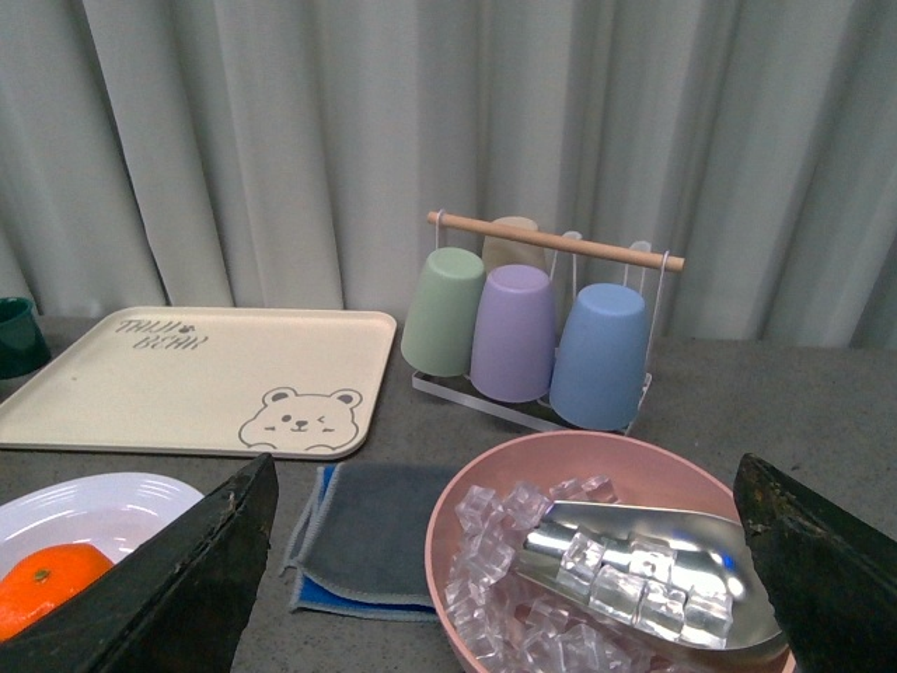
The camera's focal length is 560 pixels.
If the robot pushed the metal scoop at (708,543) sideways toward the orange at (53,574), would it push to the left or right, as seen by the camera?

Left

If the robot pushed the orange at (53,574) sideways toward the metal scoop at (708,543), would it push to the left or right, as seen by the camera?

Right

